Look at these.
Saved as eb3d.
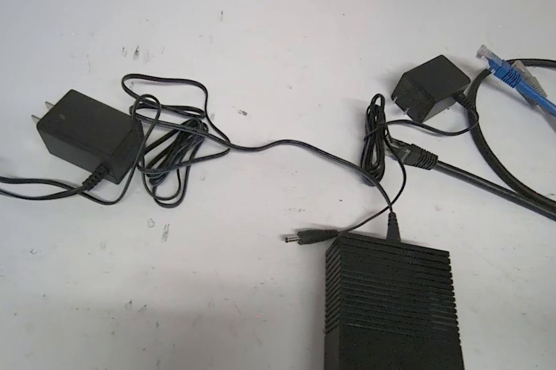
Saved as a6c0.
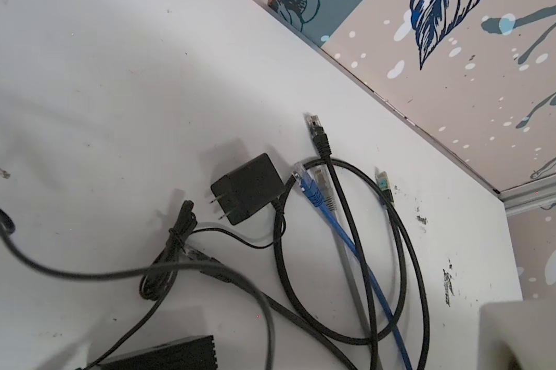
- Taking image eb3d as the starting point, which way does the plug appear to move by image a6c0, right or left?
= right
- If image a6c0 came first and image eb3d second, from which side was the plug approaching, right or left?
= right
